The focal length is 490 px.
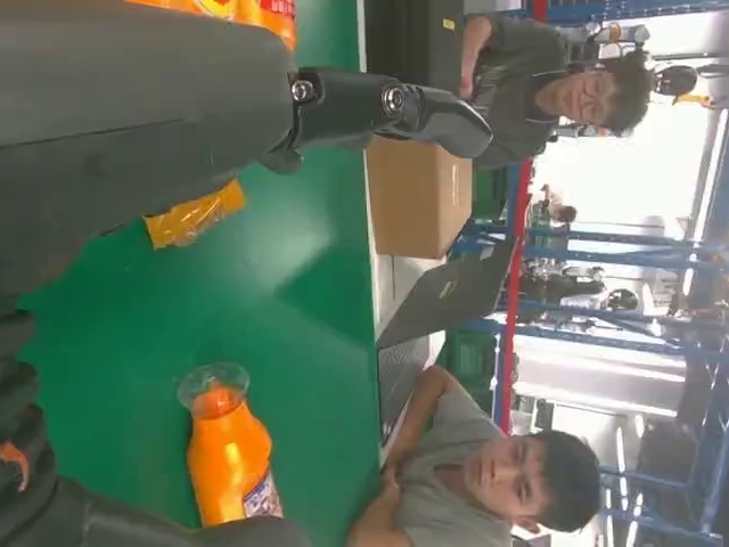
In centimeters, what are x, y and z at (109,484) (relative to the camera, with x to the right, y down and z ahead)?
(-19.9, 16.5, 38.1)

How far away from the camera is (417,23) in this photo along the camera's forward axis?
0.721 metres

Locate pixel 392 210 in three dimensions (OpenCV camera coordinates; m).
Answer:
(0.047, -0.105, 0.812)

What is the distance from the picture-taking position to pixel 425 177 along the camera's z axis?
2.545 ft

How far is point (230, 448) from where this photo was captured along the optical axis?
43.1 centimetres

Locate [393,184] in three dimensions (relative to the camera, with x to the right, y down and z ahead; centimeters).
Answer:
(4.7, -14.5, 79.3)

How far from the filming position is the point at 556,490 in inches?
32.00

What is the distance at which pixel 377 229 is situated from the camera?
2.735ft

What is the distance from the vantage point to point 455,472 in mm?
974

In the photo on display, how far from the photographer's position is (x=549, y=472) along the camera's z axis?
2.691 feet

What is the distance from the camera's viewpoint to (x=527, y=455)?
85.1 cm

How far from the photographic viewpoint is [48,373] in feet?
1.073
